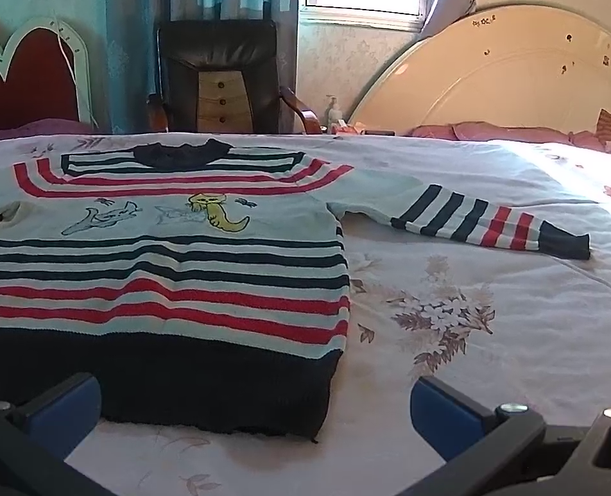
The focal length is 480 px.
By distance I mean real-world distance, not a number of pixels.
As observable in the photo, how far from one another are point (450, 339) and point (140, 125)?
5.653 ft

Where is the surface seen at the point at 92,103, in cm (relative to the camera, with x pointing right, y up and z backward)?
(-88.1, 61.8, -179.8)

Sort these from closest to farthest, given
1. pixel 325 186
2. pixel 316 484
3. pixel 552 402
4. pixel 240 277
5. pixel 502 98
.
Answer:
pixel 316 484, pixel 552 402, pixel 240 277, pixel 325 186, pixel 502 98

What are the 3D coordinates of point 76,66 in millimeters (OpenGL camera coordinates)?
(-916, 757, -1691)

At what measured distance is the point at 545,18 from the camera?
1.807m

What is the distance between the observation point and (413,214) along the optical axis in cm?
59.4

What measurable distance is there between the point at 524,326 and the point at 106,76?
6.011 feet

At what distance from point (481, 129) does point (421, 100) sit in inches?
11.76

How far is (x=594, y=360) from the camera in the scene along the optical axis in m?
0.362

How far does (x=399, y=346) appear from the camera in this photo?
0.388m

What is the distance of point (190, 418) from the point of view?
0.986ft

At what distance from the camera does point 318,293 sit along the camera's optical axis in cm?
43.2

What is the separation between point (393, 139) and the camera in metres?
0.864

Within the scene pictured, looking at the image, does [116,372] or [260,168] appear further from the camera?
[260,168]

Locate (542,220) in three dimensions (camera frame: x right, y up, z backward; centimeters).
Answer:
(31.4, 3.9, -57.7)

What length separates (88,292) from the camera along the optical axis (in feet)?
1.367

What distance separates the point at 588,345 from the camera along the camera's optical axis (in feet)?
1.248

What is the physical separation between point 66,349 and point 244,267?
0.187 metres

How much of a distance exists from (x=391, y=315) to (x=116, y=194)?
392 mm

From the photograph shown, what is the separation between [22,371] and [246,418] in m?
0.185

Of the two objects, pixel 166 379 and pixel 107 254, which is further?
pixel 107 254

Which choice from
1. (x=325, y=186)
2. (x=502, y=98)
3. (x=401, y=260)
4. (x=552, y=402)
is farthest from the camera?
(x=502, y=98)

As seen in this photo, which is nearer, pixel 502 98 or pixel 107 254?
pixel 107 254
